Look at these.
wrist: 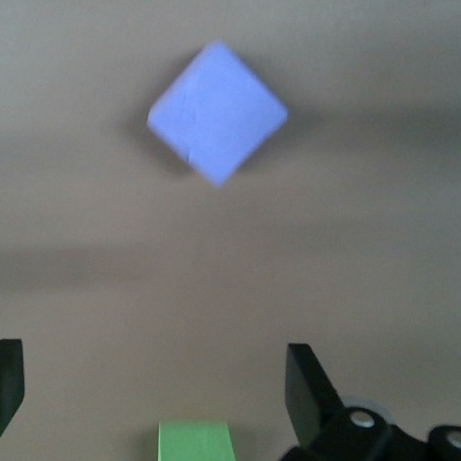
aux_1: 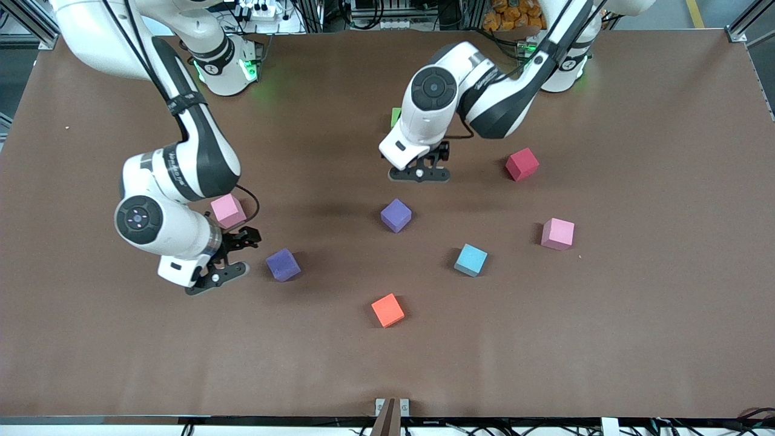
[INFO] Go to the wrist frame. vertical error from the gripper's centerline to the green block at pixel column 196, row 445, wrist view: Down by 15.9 cm
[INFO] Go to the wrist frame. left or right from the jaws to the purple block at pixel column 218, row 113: Right
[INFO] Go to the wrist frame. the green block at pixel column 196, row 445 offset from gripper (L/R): Right by 2.1 cm
